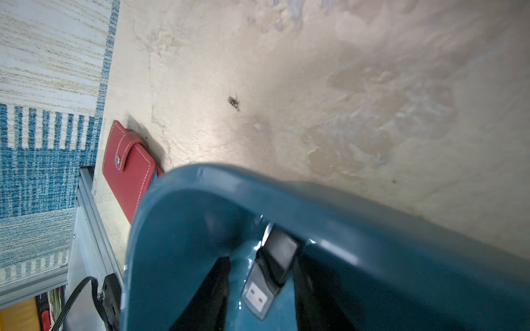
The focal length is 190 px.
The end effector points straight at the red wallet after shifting 131 mm to the left and 1 mm up.
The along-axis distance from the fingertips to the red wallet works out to 99 mm.
